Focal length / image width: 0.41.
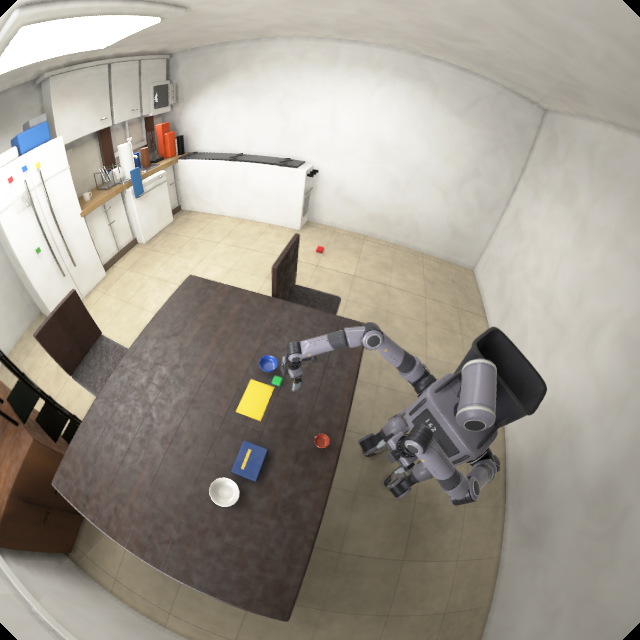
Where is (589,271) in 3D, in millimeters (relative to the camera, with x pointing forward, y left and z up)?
(1266, -2082, 375)

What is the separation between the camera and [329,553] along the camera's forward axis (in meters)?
1.237

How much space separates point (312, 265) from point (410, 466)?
8.802 feet

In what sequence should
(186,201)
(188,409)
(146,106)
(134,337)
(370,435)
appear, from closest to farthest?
1. (188,409)
2. (370,435)
3. (134,337)
4. (146,106)
5. (186,201)

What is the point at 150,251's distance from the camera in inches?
116.87

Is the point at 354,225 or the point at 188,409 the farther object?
the point at 354,225

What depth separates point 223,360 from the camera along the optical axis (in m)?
1.262

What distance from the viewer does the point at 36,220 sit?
1.351 m

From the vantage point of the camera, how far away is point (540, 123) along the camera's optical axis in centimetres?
177.4

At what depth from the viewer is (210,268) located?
2.854 meters

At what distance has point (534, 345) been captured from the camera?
186.4 centimetres

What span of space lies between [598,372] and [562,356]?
427 mm

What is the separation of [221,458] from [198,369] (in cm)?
46.1

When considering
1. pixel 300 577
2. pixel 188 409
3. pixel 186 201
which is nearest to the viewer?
pixel 300 577

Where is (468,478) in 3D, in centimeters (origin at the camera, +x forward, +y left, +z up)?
(60.2, -43.9, -46.9)

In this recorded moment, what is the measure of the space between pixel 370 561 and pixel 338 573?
0.225m

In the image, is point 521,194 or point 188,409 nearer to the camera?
point 188,409

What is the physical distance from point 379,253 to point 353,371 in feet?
8.293

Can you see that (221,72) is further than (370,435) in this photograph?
Yes

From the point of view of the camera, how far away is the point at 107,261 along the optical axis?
2.616m

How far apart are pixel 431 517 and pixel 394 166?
3.699 metres

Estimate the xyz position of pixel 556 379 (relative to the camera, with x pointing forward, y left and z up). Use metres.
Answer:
(1.462, -1.857, -0.467)

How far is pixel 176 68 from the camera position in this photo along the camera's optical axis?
2.233m
